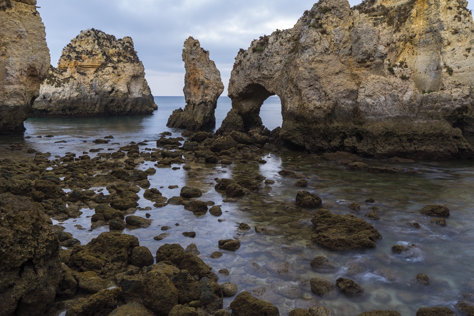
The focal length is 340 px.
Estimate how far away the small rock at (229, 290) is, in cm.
606.2
